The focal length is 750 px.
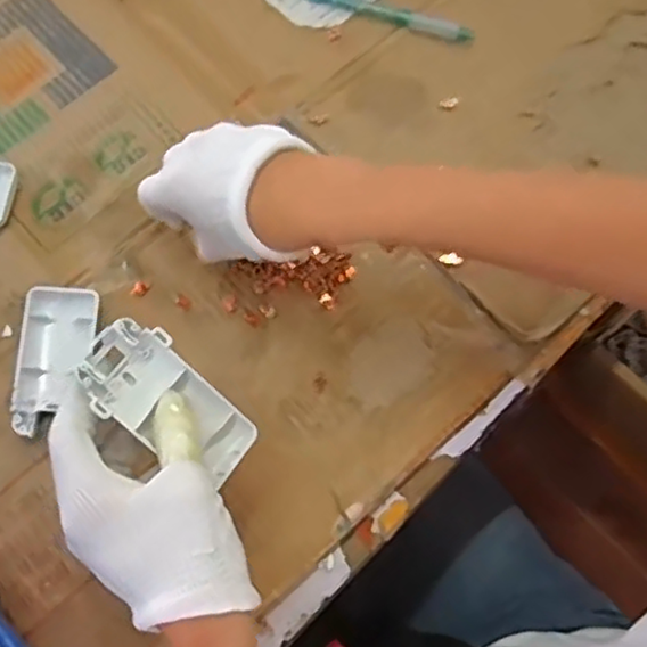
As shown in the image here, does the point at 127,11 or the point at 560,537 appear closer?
the point at 127,11

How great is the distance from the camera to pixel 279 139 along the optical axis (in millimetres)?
421

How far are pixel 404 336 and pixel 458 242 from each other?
9.7cm

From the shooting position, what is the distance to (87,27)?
538 millimetres

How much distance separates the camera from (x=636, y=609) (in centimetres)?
86.5

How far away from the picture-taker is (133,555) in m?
0.324

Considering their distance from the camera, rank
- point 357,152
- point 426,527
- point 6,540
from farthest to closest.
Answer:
1. point 426,527
2. point 357,152
3. point 6,540

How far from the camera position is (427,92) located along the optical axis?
1.789 ft

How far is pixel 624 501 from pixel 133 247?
1.814ft

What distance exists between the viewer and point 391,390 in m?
0.476

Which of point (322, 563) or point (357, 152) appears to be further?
point (357, 152)

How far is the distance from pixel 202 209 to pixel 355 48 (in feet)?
0.680

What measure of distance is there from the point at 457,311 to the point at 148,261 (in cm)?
20.4

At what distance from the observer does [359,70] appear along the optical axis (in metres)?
0.541

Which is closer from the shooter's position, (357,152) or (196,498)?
(196,498)

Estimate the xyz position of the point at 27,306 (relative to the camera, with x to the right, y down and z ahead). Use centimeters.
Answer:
(-18.7, -1.0, 45.6)

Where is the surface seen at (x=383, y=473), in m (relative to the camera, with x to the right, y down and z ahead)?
(0.035, 0.092, 0.457)

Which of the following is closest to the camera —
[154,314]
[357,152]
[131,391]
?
[131,391]

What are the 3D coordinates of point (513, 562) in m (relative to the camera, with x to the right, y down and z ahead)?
(0.150, 0.193, 0.612)

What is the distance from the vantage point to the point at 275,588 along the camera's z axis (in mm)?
434

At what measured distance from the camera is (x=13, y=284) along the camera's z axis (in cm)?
47.3

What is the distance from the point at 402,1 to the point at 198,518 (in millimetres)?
425

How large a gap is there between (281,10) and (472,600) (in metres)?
0.467
